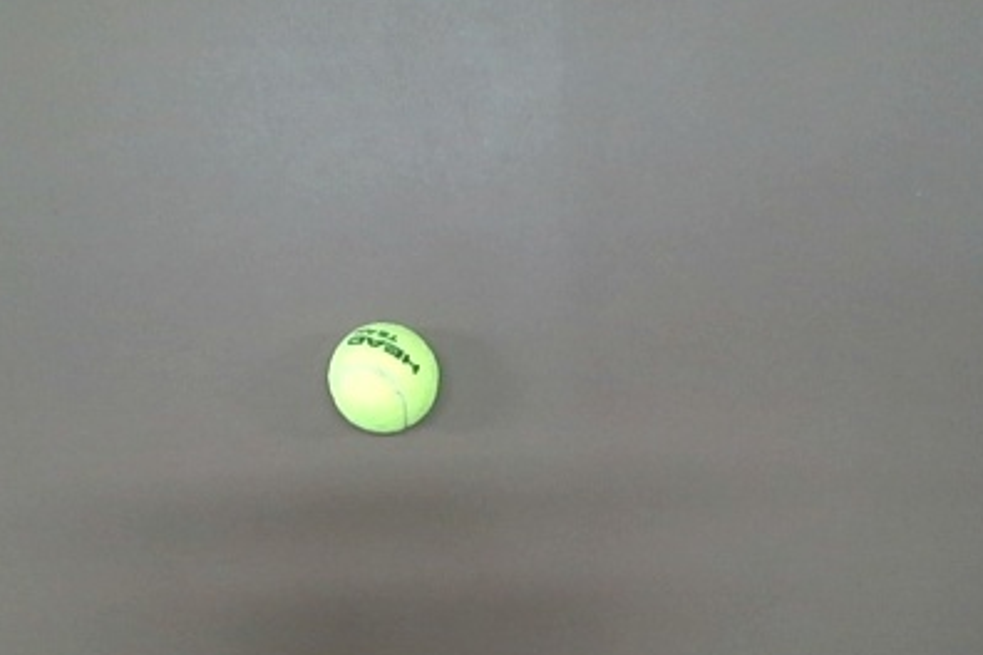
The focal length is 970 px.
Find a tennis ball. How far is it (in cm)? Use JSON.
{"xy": [383, 375], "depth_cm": 56.0}
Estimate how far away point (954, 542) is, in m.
0.632
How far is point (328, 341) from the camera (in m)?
0.611
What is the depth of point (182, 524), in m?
0.632
